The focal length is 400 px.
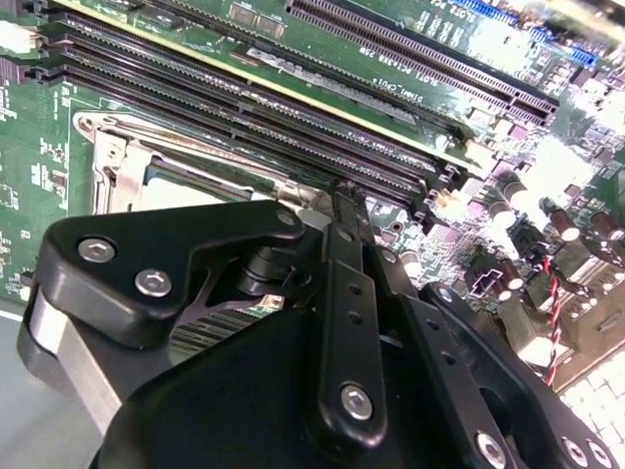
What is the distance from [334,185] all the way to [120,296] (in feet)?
0.331

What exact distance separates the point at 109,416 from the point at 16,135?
0.137 meters

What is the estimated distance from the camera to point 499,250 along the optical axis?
0.167 m

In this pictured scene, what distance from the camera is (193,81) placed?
0.132 metres

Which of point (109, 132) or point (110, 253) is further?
point (109, 132)

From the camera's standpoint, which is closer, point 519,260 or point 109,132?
point 109,132

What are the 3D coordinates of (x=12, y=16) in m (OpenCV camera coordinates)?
(-0.089, -0.065, 0.116)

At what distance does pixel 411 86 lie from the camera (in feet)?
0.430

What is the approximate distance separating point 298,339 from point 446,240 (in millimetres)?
106

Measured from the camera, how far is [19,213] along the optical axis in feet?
0.569

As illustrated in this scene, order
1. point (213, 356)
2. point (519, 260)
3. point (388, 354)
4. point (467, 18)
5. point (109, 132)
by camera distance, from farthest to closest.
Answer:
point (519, 260) > point (109, 132) > point (467, 18) > point (388, 354) > point (213, 356)

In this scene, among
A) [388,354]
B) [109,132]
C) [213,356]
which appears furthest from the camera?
[109,132]

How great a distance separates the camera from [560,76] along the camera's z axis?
0.126m

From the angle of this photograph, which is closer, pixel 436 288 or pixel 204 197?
pixel 436 288

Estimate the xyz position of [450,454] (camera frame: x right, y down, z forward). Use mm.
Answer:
(23, 36, 65)

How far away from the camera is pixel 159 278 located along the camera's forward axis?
0.243 feet

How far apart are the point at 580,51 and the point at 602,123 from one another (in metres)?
0.029

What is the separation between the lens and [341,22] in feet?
0.373

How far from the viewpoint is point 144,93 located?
135mm

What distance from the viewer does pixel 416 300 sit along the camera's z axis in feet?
0.329

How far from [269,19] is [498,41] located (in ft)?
0.233

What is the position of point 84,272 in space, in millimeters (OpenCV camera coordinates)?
(-39, 6, 67)

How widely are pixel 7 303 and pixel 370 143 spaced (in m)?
0.206
